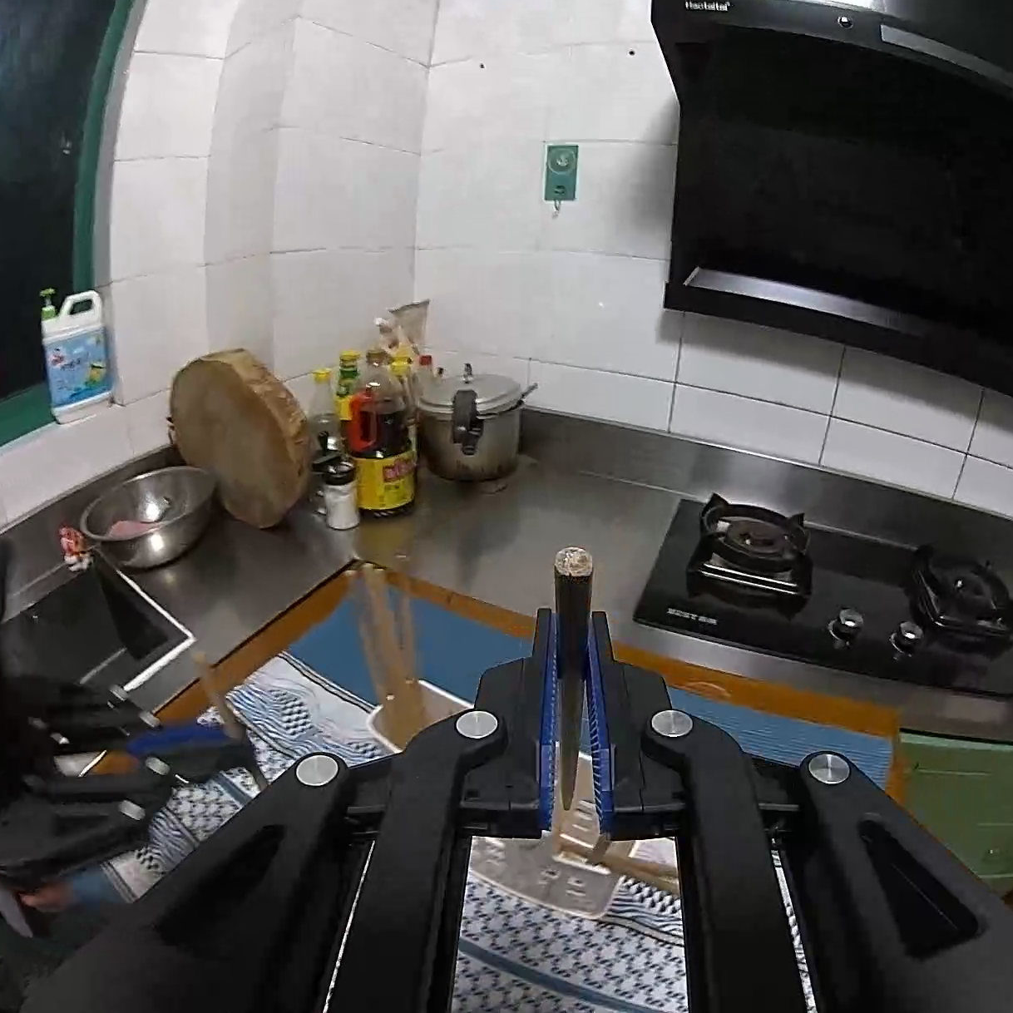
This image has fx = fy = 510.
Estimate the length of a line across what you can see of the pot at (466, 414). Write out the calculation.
True size ~ 22.1 cm
Edge pixels: (455, 480), (478, 374)
Size in pixels = sqrt((478 - 455)**2 + (480 - 374)**2) = 108 px
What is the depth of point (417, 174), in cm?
100.1
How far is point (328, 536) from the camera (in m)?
0.808
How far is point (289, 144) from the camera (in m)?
0.654
